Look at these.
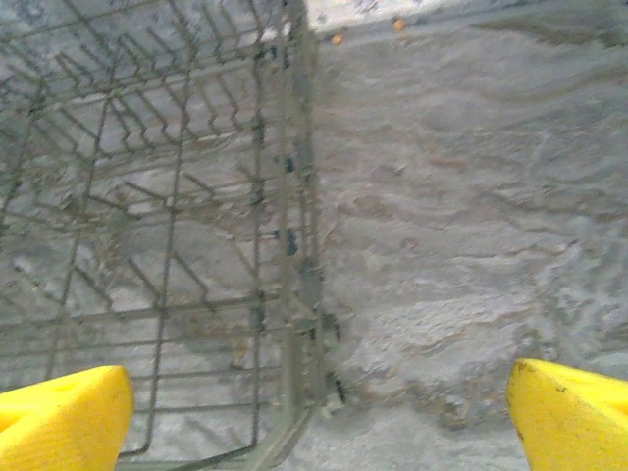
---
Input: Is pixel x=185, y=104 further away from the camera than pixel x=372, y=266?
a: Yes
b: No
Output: a
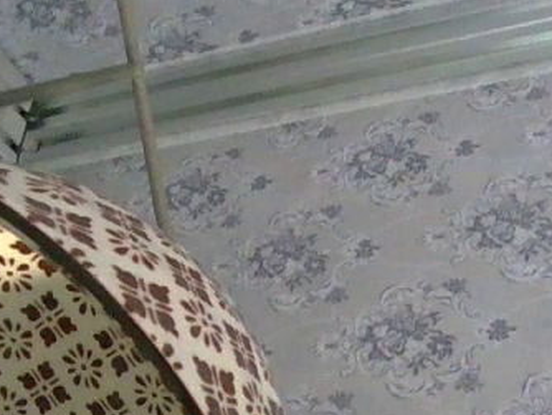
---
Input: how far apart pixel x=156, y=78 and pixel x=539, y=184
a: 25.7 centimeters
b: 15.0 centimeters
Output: a
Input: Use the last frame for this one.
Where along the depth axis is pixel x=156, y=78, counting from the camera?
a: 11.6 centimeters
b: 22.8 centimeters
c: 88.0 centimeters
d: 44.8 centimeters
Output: d
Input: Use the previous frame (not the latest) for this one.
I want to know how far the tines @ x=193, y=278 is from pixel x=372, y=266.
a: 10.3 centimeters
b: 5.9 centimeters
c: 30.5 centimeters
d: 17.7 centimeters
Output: d
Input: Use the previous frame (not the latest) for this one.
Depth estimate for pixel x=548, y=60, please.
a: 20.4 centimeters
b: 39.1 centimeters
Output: b
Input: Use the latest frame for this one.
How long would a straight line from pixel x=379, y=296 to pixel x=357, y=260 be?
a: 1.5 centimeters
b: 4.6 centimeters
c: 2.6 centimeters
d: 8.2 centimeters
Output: c
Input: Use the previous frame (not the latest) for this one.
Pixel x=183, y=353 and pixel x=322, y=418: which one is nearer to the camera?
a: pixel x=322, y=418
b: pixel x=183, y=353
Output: a
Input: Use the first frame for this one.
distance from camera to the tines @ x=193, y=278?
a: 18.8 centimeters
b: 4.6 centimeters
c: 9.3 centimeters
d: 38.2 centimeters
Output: d
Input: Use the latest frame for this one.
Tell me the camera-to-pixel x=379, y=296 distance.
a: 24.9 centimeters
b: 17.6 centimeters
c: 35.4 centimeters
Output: c
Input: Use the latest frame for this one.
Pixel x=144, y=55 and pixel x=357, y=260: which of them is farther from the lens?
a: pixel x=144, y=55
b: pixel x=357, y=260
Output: a
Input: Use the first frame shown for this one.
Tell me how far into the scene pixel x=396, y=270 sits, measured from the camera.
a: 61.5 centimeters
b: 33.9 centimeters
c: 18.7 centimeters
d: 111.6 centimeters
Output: b
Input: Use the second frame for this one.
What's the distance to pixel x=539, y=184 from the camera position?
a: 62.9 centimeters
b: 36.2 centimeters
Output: b
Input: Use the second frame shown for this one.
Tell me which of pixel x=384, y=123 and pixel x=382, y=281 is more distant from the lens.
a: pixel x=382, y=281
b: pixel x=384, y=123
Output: b
